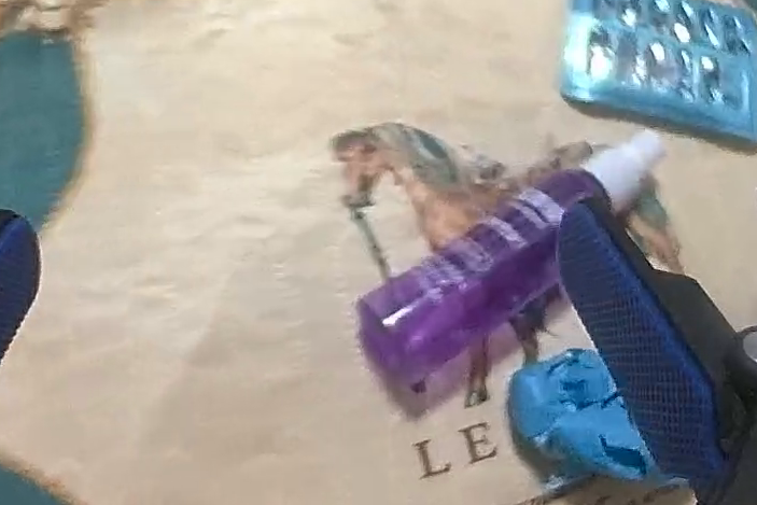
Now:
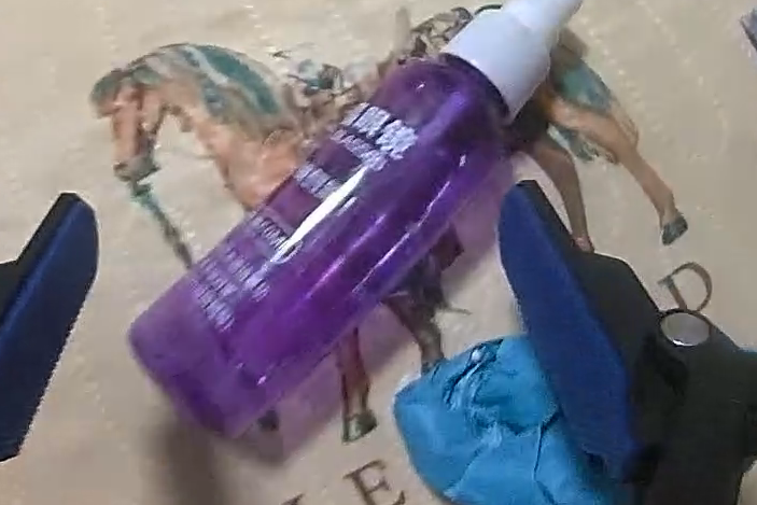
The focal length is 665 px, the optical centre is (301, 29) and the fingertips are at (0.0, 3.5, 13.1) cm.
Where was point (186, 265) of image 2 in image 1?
[384, 270]
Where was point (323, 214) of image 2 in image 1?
[508, 250]
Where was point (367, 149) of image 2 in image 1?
[535, 215]
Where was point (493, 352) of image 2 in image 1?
[577, 355]
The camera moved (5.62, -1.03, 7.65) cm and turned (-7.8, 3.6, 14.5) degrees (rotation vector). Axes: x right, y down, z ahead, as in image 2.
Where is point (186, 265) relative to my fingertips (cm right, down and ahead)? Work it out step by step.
Match in image 1: (384, 270)
Lens distortion: too large to triangulate
Depth ≈ 14.6 cm
Right of the camera ≈ -2.7 cm
Down from the camera ≈ 5.5 cm
Offset = (right, down, depth) − fingertips = (-2.7, 5.5, 14.6) − (0.0, 3.5, 13.1) = (-2.7, 2.0, 1.5) cm
Between the fingers? no
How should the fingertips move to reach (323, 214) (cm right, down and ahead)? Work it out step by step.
Match in image 1: (508, 250)
Lens distortion: too large to triangulate
Depth ≈ 12.0 cm
Right of the camera = (x − centre x) × depth / focal length = (323 − 301) × 12.0 / 665 = 0.4 cm
Down from the camera = (y − centre y) × depth / focal length = (214 − 29) × 12.0 / 665 = 3.3 cm
Offset = (right, down, depth) − fingertips = (0.4, 3.3, 12.0) − (0.0, 3.5, 13.1) = (0.4, -0.2, -1.1) cm
Between the fingers? yes
